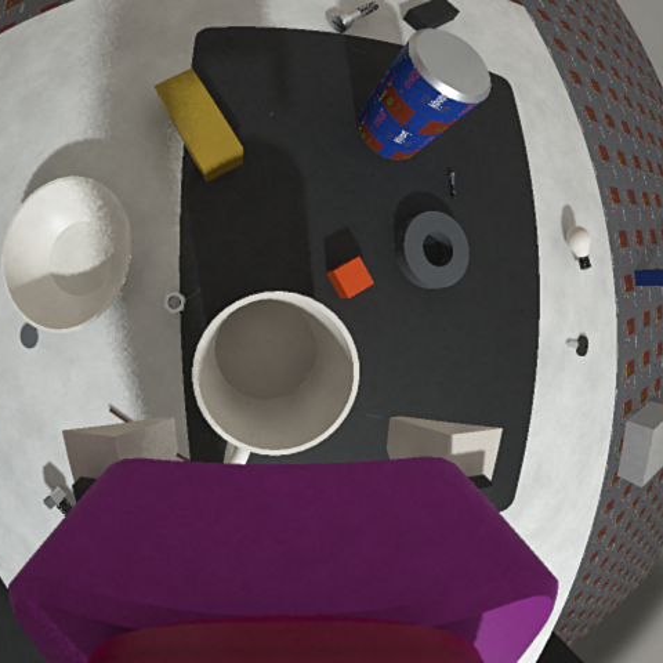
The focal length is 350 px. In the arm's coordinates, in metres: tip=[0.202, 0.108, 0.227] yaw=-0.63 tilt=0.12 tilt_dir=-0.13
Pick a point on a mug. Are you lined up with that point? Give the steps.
Mug: pixel (275, 375)
Going straight down, the gripper lands at: (261, 360)
Offset right in the picture ≈ 0.012 m
Offset up in the picture ≈ -0.011 m
Picture right, in the arm's axes = (cos(yaw), sin(yaw)) = (cos(-0.63), sin(-0.63)) = (0.808, -0.589)
Picture up, in the arm's axes = (-sin(yaw), cos(yaw)) = (0.589, 0.808)
Move = offset right × picture right + offset up × picture up = 0.012 × (0.808, -0.589) + (-0.011) × (0.589, 0.808) = (0.003, -0.016) m
New position = tip + move = (0.202, 0.108) + (0.003, -0.016) = (0.205, 0.092) m
Distance to move = √(0.003² + (-0.016)²) = 0.016 m
Lined up (within 0.02 m)? 0.016 < 0.02, so yes
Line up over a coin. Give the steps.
Coin: pixel (29, 336)
Going straight down, the gripper lands at: (261, 360)
Offset right in the picture ≈ -0.216 m
Offset up in the picture ≈ 0.022 m
Picture right, in the arm's axes = (cos(yaw), sin(yaw)) = (cos(-0.63), sin(-0.63)) = (0.808, -0.589)
Picture up, in the arm's axes = (-sin(yaw), cos(yaw)) = (0.589, 0.808)
Move = offset right × picture right + offset up × picture up = -0.216 × (0.808, -0.589) + 0.022 × (0.589, 0.808) = (-0.162, 0.145) m
New position = tip + move = (0.202, 0.108) + (-0.162, 0.145) = (0.040, 0.253) m
Distance to move = √((-0.162)² + 0.145²) = 0.217 m
Lined up already (within 0.02 m)? 0.217 ≥ 0.02, so no
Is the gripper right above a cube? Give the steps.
Cube: pixel (350, 278)
Going straight down, the gripper lands at: (261, 360)
Offset right in the picture ≈ 0.069 m
Offset up in the picture ≈ 0.067 m
Picture right, in the arm's axes = (cos(yaw), sin(yaw)) = (cos(-0.63), sin(-0.63)) = (0.808, -0.589)
Picture up, in the arm's axes = (-sin(yaw), cos(yaw)) = (0.589, 0.808)
Move = offset right × picture right + offset up × picture up = 0.069 × (0.808, -0.589) + 0.067 × (0.589, 0.808) = (0.095, 0.013) m
New position = tip + move = (0.202, 0.108) + (0.095, 0.013) = (0.297, 0.121) m
Distance to move = √(0.095² + 0.013²) = 0.096 m
Lined up (within 0.02 m)? 0.096 ≥ 0.02, so no
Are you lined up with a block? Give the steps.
Block: pixel (200, 125)
Going straight down, the gripper lands at: (261, 360)
Offset right in the picture ≈ -0.050 m
Offset up in the picture ≈ 0.190 m
Picture right, in the arm's axes = (cos(yaw), sin(yaw)) = (cos(-0.63), sin(-0.63)) = (0.808, -0.589)
Picture up, in the arm's axes = (-sin(yaw), cos(yaw)) = (0.589, 0.808)
Move = offset right × picture right + offset up × picture up = -0.050 × (0.808, -0.589) + 0.190 × (0.589, 0.808) = (0.072, 0.183) m
New position = tip + move = (0.202, 0.108) + (0.072, 0.183) = (0.274, 0.291) m
Distance to move = √(0.072² + 0.183²) = 0.197 m
Lined up (within 0.02 m)? 0.197 ≥ 0.02, so no
